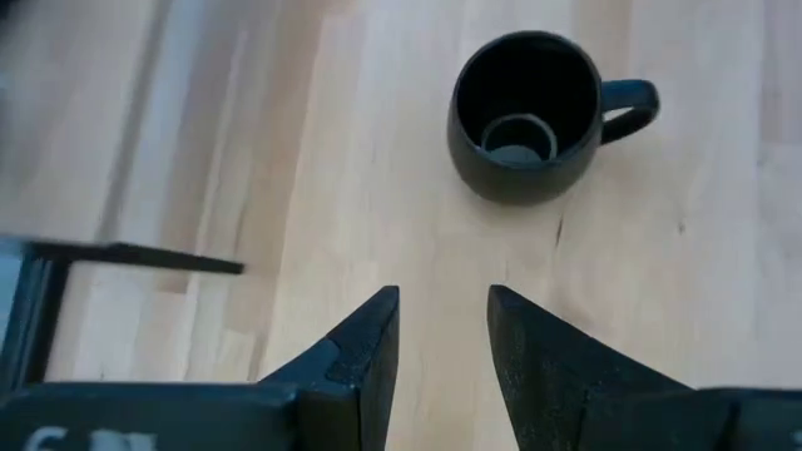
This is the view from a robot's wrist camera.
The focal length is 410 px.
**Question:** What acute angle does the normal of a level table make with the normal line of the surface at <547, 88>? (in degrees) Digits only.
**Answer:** 75

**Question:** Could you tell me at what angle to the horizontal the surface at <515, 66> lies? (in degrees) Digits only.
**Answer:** 76

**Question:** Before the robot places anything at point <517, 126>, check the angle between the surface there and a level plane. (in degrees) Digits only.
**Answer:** 45

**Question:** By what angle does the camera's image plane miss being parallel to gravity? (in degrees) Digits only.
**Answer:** 75

